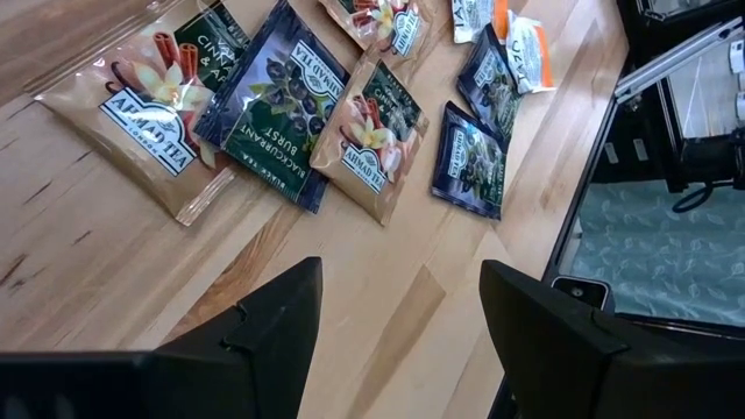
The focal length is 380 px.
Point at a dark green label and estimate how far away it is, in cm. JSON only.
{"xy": [399, 112], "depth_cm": 22.1}
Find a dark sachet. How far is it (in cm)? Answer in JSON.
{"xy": [268, 114], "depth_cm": 16.4}
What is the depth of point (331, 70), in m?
0.189
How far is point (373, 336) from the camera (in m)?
0.208
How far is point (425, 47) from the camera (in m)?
0.241
